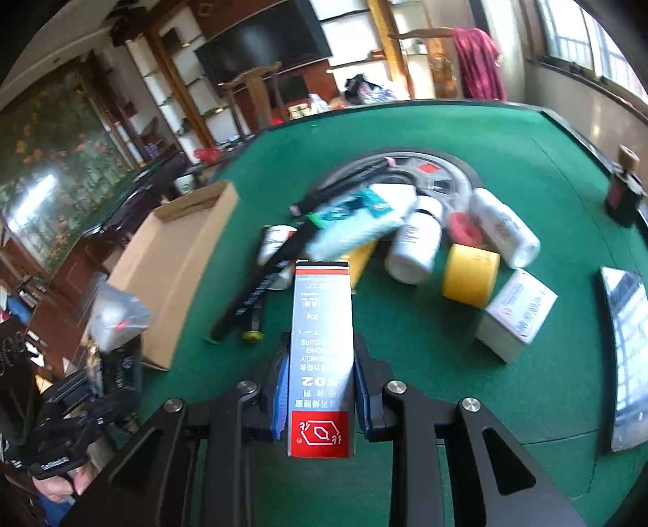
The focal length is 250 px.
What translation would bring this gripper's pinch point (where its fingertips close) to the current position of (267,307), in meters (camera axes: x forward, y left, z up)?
(0.094, 0.050, 0.006)

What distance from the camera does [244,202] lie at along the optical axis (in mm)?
379

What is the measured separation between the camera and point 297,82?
5.813 ft

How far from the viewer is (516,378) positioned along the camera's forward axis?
0.12 m

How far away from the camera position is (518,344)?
105 mm

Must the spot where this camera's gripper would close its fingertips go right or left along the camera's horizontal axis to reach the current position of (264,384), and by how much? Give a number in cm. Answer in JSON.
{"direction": "left", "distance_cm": 2.0}

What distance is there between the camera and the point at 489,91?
0.69 metres

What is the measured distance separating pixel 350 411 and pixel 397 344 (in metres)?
0.09

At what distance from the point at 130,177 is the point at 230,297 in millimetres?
3386

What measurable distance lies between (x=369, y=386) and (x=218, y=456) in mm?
53

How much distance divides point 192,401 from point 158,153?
356.8cm

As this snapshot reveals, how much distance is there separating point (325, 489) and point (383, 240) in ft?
0.69

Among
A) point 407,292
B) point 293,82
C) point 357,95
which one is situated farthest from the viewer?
point 293,82

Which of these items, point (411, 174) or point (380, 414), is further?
point (411, 174)

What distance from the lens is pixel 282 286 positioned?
22.3 cm

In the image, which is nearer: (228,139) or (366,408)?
(366,408)

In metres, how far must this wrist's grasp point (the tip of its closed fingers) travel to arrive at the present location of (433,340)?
0.08

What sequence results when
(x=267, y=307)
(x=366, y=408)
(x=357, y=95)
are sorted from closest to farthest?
1. (x=366, y=408)
2. (x=267, y=307)
3. (x=357, y=95)

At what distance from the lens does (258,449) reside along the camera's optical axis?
0.464 ft

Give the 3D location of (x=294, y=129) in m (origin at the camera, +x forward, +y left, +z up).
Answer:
(0.588, 0.071, 0.388)

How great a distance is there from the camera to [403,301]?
0.601 ft

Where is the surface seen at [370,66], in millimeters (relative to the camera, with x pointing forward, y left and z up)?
(1533, -415, 1753)

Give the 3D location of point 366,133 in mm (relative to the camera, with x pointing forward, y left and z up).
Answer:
(419, -86, 269)

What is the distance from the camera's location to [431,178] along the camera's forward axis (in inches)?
10.60

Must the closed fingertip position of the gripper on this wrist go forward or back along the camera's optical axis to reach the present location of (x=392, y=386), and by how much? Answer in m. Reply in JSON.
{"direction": "back", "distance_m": 0.054}

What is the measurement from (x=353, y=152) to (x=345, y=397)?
38.2 centimetres

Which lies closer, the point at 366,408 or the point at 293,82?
the point at 366,408
